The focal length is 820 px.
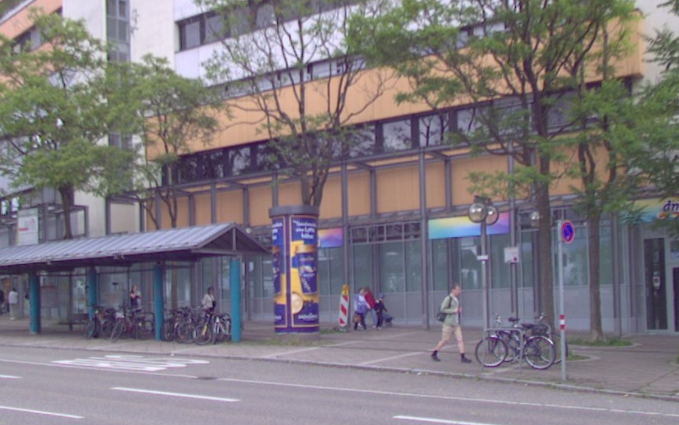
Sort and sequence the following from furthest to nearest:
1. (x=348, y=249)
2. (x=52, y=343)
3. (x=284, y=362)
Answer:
(x=348, y=249)
(x=52, y=343)
(x=284, y=362)

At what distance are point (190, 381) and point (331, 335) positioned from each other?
38.7 ft

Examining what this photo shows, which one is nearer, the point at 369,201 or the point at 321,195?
the point at 321,195

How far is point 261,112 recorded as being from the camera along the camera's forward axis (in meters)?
30.3

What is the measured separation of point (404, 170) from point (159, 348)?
12969 mm

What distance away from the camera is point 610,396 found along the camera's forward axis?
14.0 m

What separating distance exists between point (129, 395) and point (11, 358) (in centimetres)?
1112

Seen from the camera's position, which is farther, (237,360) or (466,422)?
(237,360)

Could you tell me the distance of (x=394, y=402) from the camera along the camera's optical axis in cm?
1327

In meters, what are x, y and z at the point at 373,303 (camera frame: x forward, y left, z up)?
(31.61, -1.31, -3.44)

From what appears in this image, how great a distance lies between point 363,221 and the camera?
107ft

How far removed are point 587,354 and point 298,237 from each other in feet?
29.7

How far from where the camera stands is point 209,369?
19.5 metres

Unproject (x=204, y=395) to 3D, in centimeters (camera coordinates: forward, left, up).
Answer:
(1412, 237, -312)

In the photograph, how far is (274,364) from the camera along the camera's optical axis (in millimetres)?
20436

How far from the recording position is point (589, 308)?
29150 millimetres

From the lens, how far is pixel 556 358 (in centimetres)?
1965

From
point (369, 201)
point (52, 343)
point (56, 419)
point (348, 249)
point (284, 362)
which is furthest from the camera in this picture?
point (369, 201)

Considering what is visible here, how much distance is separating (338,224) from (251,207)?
5961 mm

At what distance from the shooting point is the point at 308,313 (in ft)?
82.0

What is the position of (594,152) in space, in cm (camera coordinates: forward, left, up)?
(2451, -740, 167)

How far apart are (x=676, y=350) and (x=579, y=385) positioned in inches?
337
